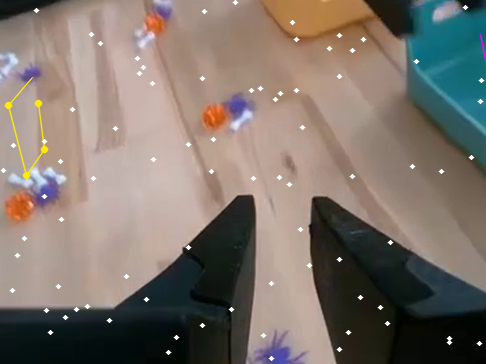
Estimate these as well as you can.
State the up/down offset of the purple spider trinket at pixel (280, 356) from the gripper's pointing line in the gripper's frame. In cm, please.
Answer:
16.8 centimetres down
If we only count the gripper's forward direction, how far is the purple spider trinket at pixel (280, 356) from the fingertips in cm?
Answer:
approximately 11.7 centimetres
